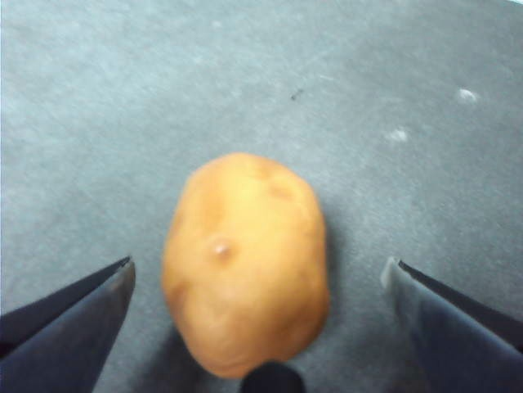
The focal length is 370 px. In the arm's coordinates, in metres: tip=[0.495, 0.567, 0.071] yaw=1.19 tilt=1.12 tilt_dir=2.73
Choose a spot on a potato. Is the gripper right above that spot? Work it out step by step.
Potato: pixel (245, 263)
Spot straight below the gripper: (267, 266)
Error right in the picture ~ -0.007 m
Error up in the picture ~ -0.008 m
Picture right, in the arm's axes = (cos(yaw), sin(yaw)) = (cos(1.19), sin(1.19)) = (0.372, 0.928)
Picture up, in the arm's axes = (-sin(yaw), cos(yaw)) = (-0.928, 0.372)
Move = error right * picture right + error up * picture up = -0.007 * (0.372, 0.928) + (-0.008) * (-0.928, 0.372) = (0.005, -0.009) m
New position = tip + move = (0.495, 0.567) + (0.005, -0.009) = (0.500, 0.558) m
Length of the move = sqrt(0.005**2 + (-0.009)**2) = 0.010 m
Lined up (within 0.02 m)? 0.010 < 0.02, so yes
